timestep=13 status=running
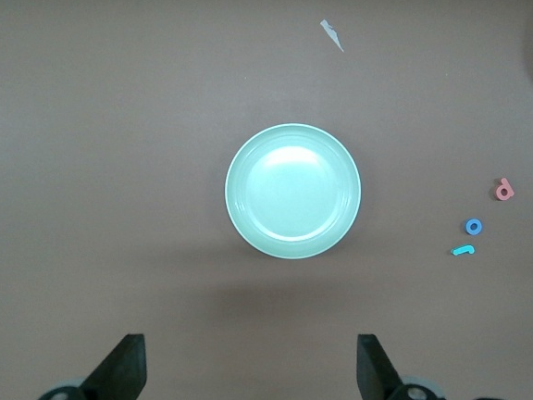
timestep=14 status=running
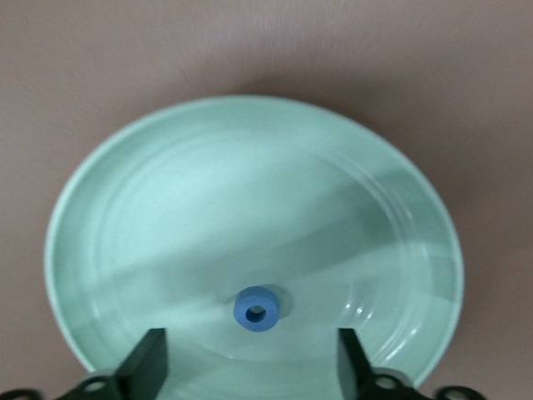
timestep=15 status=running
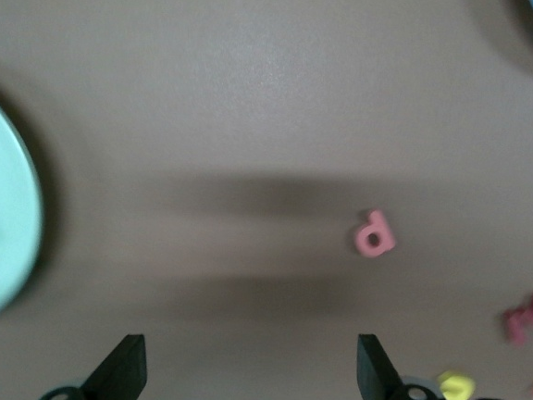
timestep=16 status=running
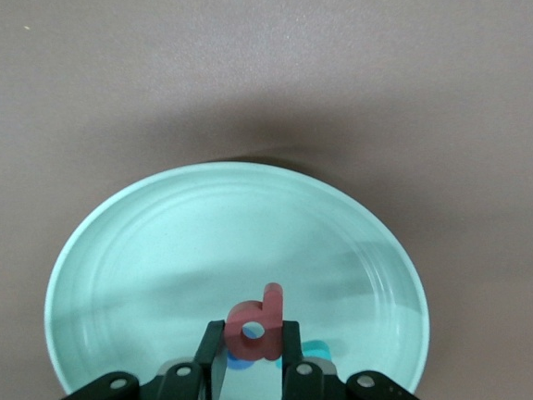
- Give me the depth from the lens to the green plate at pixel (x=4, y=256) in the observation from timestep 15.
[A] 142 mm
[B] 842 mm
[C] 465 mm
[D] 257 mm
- D
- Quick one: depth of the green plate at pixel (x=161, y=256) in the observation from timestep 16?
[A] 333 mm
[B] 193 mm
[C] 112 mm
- B
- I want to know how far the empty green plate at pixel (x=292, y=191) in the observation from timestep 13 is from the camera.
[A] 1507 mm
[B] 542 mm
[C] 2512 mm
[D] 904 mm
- B
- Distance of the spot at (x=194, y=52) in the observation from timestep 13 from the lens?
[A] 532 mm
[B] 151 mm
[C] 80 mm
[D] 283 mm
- A
